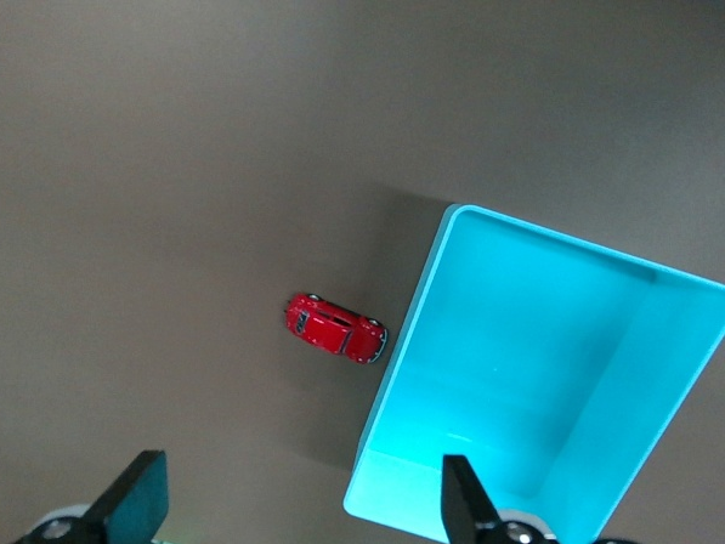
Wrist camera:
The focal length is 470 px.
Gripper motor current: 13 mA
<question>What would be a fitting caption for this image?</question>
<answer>Red toy car beside an empty blue bin</answer>
<question>What is the remaining forward travel for the fingers to reach the toy at pixel <336, 327>? No need to be exact.</question>
<answer>31cm.</answer>
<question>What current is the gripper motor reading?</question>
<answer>13 mA</answer>
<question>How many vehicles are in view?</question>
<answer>There is one vehicle in view.</answer>
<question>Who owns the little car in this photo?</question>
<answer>Can't tell from the photo.</answer>
